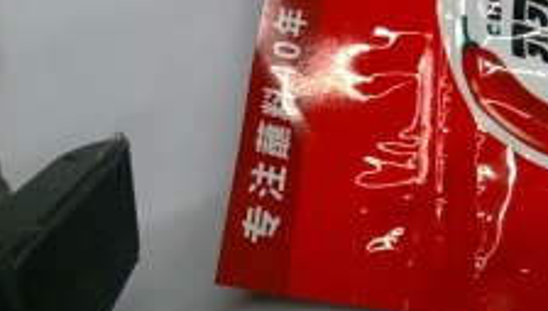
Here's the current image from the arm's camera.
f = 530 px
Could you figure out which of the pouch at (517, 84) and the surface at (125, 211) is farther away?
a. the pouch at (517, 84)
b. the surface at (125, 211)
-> a.
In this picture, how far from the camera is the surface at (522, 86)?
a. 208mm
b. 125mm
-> b.
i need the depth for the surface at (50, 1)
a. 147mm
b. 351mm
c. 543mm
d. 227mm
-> a.
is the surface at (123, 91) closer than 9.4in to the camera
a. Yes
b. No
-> a.
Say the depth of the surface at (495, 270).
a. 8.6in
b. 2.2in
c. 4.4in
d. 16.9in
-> c.
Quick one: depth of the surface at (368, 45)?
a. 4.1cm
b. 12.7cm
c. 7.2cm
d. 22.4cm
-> b.
